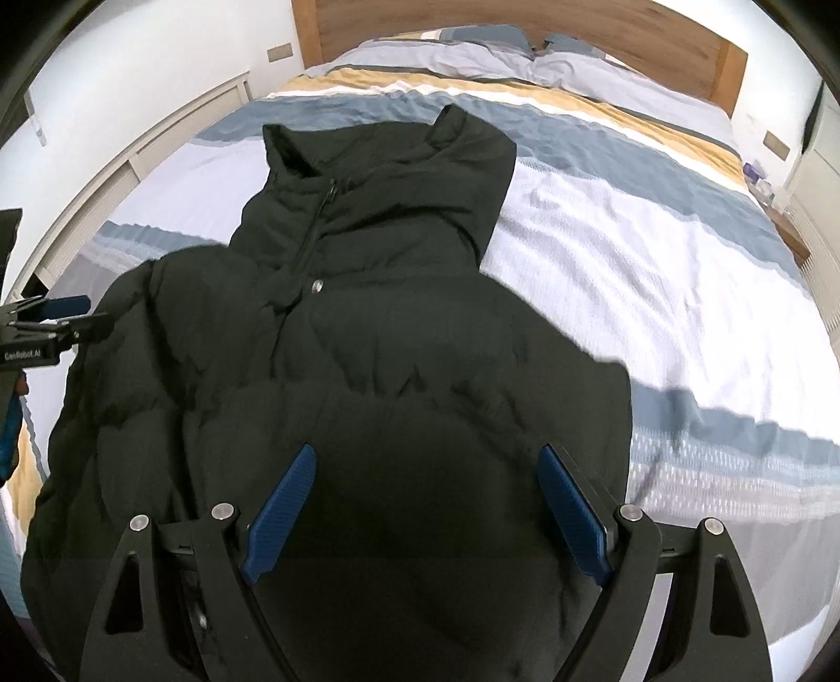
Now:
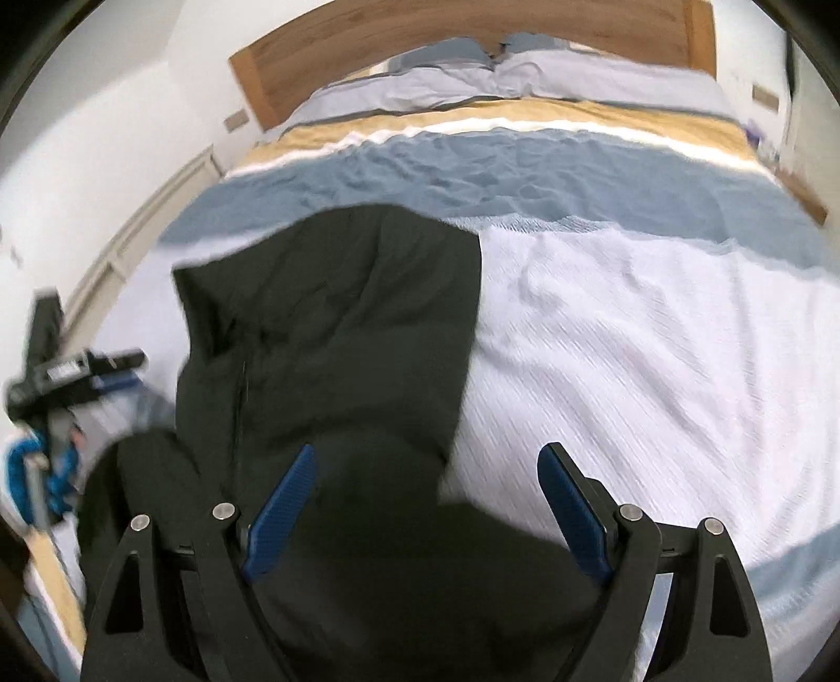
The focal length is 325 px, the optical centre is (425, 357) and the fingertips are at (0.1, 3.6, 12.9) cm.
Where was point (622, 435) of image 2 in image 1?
[597, 281]
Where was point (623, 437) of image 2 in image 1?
[598, 283]
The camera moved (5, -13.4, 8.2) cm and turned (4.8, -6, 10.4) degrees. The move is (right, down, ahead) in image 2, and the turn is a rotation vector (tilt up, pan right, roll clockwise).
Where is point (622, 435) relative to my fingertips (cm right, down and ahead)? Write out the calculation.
Match in image 1: (597, 281)
Lens distortion: too large to triangulate
Estimated depth ≈ 18.5 cm
Right of the camera ≈ 13.3 cm
Down from the camera ≈ 5.2 cm
From the fingertips = (right, down, depth) - fingertips = (13.3, 5.2, 18.5) - (0.1, 3.6, 12.9) = (13.2, 1.6, 5.6) cm
Is that point where the fingertips would close? no
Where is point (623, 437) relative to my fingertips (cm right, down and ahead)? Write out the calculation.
Match in image 1: (598, 283)
Lens distortion: too large to triangulate
Estimated depth ≈ 18.4 cm
Right of the camera ≈ 13.3 cm
Down from the camera ≈ 5.4 cm
From the fingertips = (right, down, depth) - fingertips = (13.3, 5.4, 18.4) - (0.1, 3.6, 12.9) = (13.2, 1.8, 5.5) cm
Is that point where the fingertips would close? no
